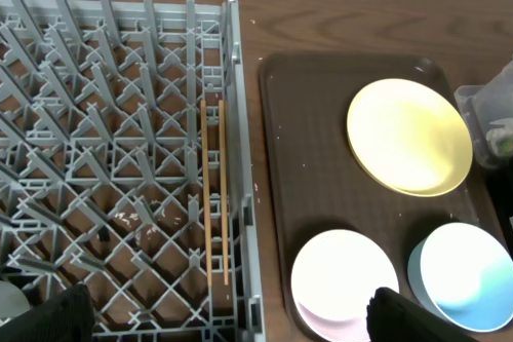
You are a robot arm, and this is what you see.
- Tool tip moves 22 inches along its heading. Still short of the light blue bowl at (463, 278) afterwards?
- No
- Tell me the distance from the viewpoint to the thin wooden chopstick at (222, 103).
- Approx. 17.9 inches
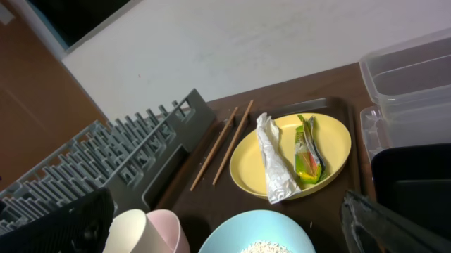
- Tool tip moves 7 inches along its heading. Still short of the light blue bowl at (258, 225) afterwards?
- No
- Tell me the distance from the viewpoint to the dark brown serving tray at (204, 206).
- Approx. 14.0 inches
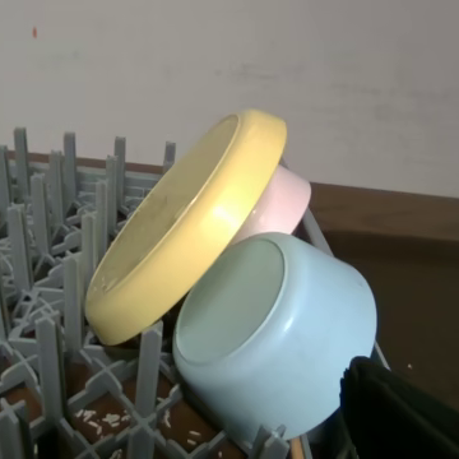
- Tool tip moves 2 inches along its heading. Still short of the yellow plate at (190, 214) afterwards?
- Yes
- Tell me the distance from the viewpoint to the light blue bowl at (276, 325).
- Approx. 7.6 inches
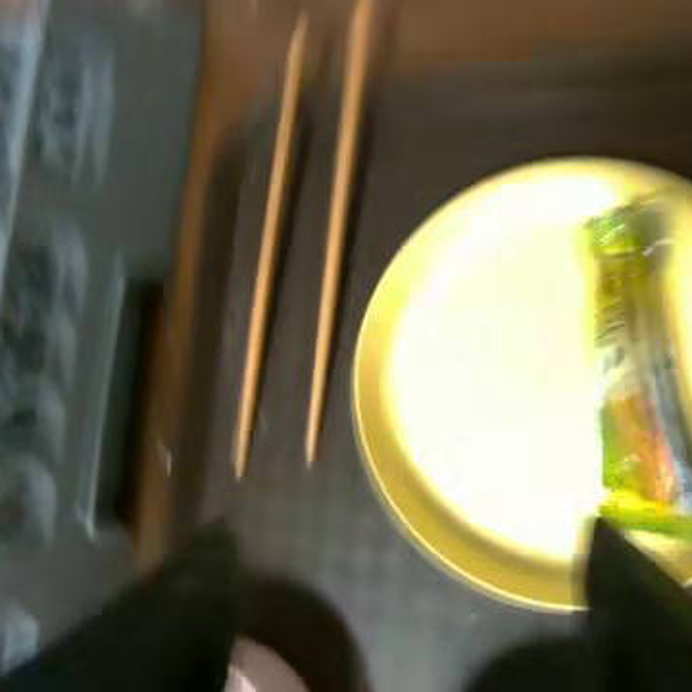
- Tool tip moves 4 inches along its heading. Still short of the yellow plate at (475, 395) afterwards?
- Yes
